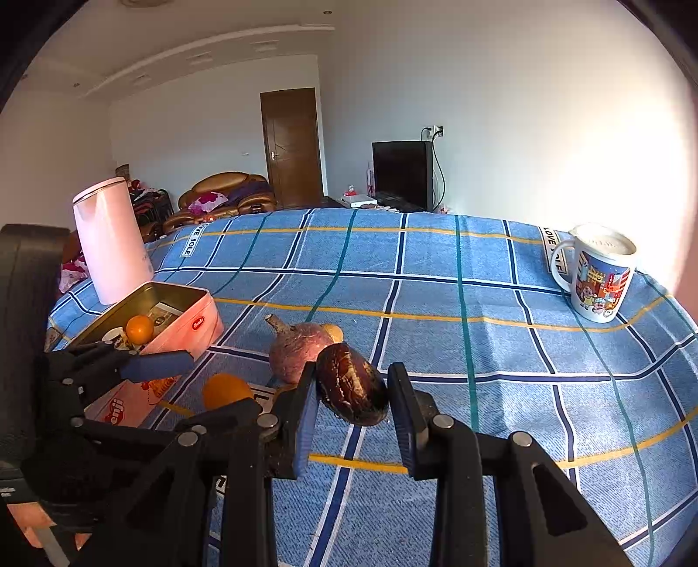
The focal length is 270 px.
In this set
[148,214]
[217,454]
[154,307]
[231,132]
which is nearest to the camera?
[217,454]

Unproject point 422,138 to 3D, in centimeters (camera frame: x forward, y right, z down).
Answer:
(148.2, 46.1, -106.0)

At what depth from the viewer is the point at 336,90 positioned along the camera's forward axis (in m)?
2.736

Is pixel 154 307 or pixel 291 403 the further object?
pixel 154 307

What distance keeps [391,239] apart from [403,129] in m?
1.856

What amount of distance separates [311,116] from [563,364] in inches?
183.95

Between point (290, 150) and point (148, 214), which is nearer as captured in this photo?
point (148, 214)

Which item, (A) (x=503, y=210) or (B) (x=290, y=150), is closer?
(A) (x=503, y=210)

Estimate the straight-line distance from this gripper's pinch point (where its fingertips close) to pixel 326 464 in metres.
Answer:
0.067

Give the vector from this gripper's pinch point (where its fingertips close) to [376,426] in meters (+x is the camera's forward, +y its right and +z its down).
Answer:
(0.034, 0.015, 0.047)

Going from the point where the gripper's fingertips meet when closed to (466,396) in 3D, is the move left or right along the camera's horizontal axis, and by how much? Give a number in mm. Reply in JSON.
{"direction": "right", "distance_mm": 82}

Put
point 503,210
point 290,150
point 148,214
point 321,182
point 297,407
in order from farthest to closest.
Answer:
point 321,182 > point 290,150 > point 148,214 > point 503,210 > point 297,407

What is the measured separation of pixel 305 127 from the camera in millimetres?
3672

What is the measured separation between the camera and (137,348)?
0.238 metres

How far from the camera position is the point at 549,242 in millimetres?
309

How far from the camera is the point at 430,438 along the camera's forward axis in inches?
2.80

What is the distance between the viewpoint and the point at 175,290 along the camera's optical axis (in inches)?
10.65

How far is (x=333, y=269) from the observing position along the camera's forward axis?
350 mm

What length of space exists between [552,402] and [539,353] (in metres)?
0.058

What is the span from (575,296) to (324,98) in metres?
4.338

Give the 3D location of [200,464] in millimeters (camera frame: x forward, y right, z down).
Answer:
(56, -42, 46)

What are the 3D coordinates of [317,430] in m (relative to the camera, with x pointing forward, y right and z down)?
(0.164, -0.023, 0.087)

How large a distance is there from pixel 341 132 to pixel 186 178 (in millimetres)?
2487

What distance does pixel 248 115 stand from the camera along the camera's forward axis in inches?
126.25

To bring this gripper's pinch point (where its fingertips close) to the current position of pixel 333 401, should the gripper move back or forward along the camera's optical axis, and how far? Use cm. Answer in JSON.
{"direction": "back", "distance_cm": 2.8}

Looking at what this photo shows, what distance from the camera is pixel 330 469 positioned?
0.454ft

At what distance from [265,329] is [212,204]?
136.56 inches
